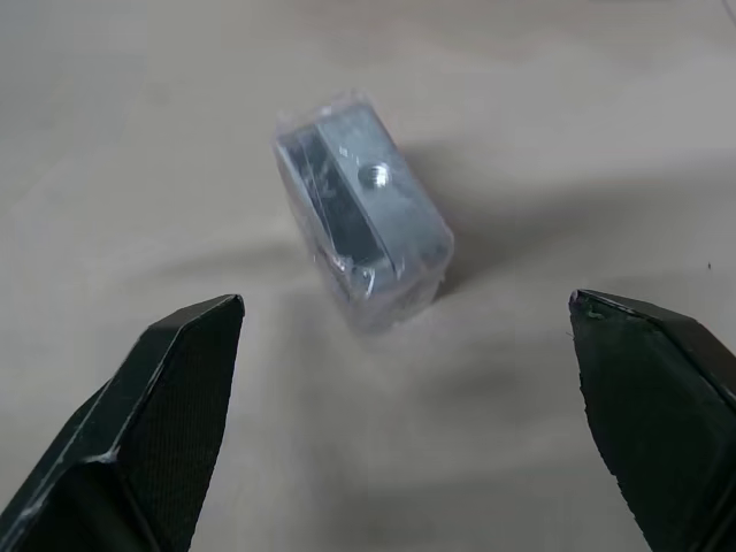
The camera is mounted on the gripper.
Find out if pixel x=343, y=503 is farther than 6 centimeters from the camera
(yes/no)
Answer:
yes
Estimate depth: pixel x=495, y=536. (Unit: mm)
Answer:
about 96 millimeters
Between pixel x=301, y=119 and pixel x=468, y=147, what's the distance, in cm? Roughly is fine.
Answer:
about 5 centimeters
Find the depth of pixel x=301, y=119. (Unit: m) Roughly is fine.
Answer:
about 0.14 meters
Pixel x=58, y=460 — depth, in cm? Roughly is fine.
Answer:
about 5 centimeters
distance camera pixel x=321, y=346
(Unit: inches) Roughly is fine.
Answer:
about 5 inches
